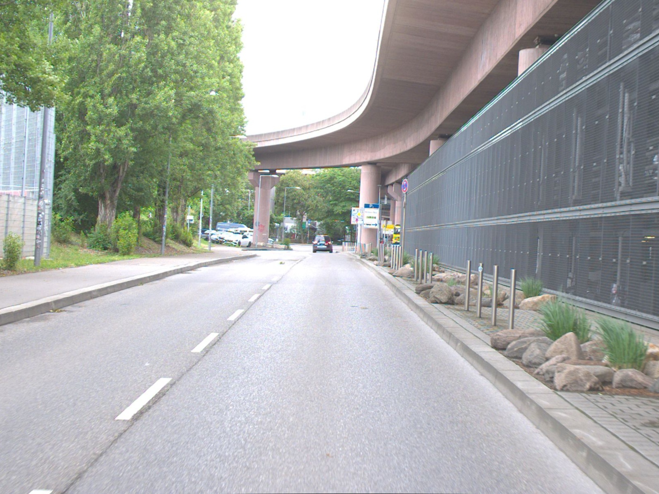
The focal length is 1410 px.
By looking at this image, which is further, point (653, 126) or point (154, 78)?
point (154, 78)

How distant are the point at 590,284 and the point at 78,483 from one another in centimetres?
2094

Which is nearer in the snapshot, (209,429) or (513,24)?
(209,429)

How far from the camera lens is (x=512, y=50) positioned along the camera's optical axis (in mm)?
51125

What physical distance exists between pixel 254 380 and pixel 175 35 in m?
49.2

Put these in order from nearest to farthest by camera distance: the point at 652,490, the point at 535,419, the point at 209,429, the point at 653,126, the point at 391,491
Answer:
the point at 652,490
the point at 391,491
the point at 209,429
the point at 535,419
the point at 653,126

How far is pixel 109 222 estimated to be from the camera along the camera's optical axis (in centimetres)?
7253

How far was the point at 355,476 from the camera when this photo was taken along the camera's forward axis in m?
8.95

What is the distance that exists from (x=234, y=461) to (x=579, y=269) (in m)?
21.2

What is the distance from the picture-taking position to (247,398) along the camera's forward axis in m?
12.9

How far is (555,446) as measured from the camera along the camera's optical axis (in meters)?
10.4

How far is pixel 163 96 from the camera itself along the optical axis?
203ft

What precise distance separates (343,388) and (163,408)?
2.37 meters

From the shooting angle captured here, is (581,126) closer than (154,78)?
Yes

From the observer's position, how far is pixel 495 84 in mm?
59485

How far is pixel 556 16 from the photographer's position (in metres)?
40.2

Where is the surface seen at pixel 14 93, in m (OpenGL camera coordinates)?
(-8.15, 3.95, -36.57)

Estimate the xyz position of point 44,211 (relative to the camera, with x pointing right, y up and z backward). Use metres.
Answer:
(-9.78, 1.20, -48.53)

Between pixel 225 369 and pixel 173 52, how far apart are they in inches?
1885

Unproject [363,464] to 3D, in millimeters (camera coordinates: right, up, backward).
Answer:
(228, -1448, -9452)

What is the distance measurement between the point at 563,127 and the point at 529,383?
2069 cm

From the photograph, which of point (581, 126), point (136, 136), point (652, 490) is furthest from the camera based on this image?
point (136, 136)

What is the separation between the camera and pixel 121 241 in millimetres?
64312
